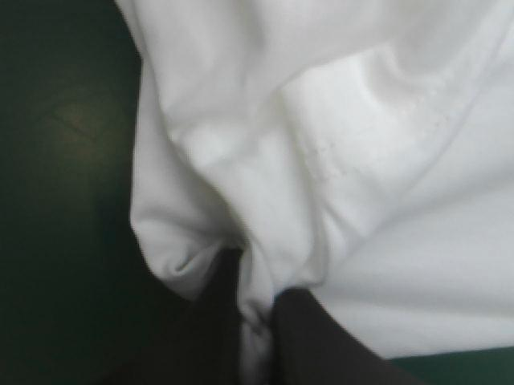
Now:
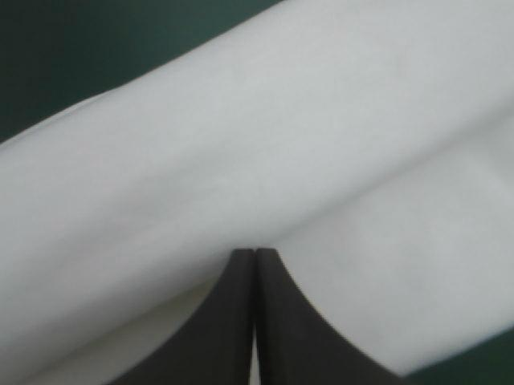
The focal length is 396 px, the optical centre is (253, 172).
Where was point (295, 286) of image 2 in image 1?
on the gripper
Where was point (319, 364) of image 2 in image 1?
on the gripper
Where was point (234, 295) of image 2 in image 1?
on the gripper
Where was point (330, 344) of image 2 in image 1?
on the gripper
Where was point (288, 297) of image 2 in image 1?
on the gripper
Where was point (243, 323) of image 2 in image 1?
on the gripper
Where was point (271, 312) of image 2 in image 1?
on the gripper
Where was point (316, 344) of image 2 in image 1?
on the gripper
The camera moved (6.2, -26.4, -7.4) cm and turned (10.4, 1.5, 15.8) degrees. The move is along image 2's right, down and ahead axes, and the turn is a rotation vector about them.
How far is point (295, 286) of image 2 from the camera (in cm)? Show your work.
Match in image 1: it moves with the camera, so can't triangulate
Estimated depth ≈ 9.3 cm
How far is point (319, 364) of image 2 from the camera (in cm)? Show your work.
Match in image 1: it moves with the camera, so can't triangulate
Estimated depth ≈ 6.3 cm
